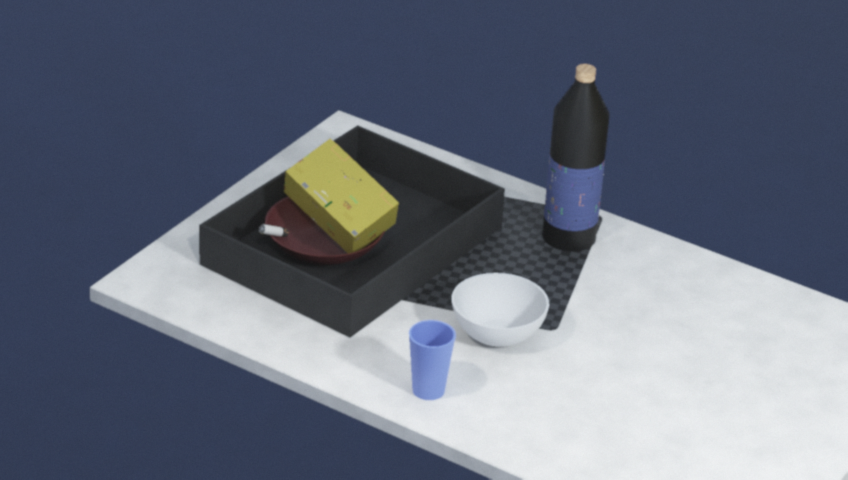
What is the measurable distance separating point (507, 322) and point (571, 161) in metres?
0.283

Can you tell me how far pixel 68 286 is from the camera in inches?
205.15

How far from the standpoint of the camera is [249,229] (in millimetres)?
3727

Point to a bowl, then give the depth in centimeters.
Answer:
(499,308), 357.7 centimeters

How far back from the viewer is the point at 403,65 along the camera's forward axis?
6121 mm

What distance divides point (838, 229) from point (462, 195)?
1989mm

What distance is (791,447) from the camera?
131.89 inches

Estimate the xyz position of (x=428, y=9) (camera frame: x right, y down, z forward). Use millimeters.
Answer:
(12, -631, 6387)

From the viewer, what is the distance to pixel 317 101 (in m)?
5.944

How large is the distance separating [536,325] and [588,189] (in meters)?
0.304

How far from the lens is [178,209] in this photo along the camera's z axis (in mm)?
5494

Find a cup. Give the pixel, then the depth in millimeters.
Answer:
[430, 357], 3346 millimeters

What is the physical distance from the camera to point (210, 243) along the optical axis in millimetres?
3619

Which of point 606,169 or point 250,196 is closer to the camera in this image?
point 250,196

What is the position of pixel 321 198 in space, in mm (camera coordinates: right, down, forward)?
(-159, -64, 3625)

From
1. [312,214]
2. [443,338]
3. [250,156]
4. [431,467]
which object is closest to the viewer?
[443,338]

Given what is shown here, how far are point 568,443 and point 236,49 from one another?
3.008 metres

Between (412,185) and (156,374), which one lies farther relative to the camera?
(156,374)

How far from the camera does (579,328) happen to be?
3.568 metres
